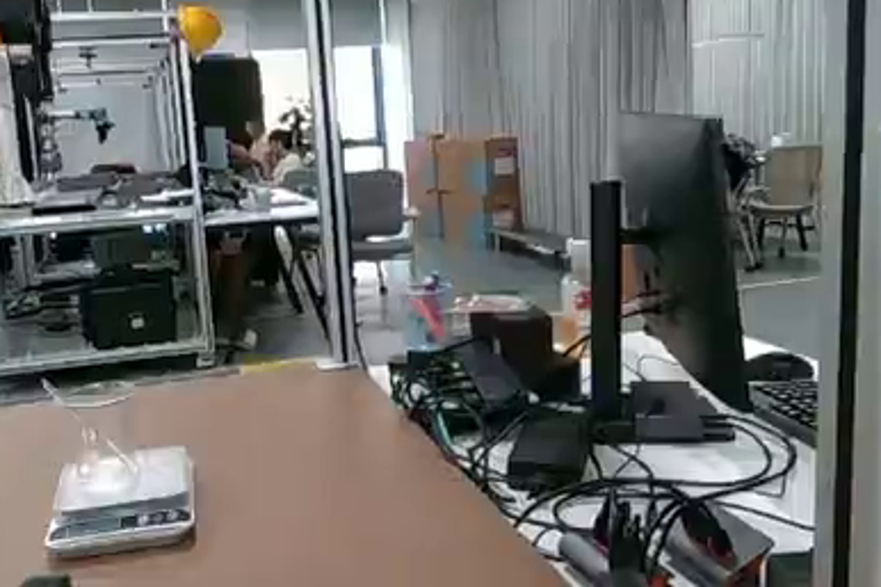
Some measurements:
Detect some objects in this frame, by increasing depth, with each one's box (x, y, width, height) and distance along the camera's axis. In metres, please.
digital scale: [43, 448, 153, 109], 0.932 m
black computer monitor: [619, 114, 132, 297], 1.052 m
black computer mouse: [746, 352, 69, 29], 1.349 m

